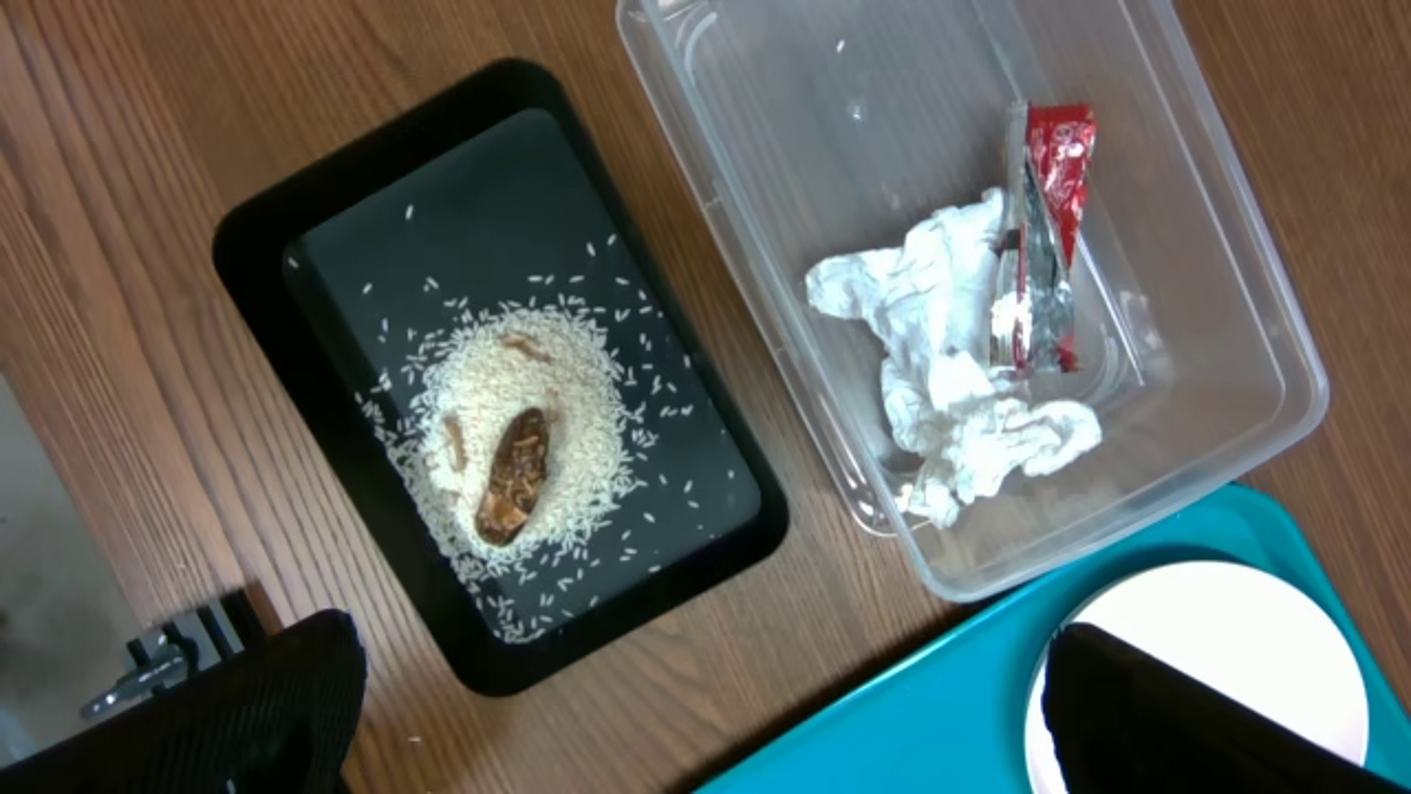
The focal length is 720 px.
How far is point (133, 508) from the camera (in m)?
0.375
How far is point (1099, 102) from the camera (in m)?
0.343
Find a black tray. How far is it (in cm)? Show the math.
Pixel: (481, 162)
Edges: (366, 139), (634, 624)
Span in the image = √((634 - 366)² + (624 - 139)²) = 554 px
Physical span ≈ 28.0 cm
Depth = focal length × physical span / span in the image = 720 × 28.0 / 554 = 36.4 cm
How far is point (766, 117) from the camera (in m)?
0.374
